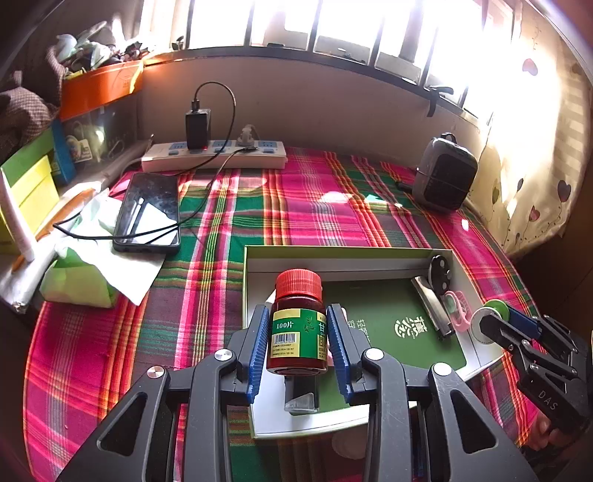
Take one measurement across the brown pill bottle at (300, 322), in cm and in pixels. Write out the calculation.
True size ≈ 2.8 cm
Edge pixels: (271, 322), (326, 322)
Size in pixels = 326 − 271 = 55 px
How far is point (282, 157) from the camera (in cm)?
35.5
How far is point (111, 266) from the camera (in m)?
0.147
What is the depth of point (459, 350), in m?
0.179
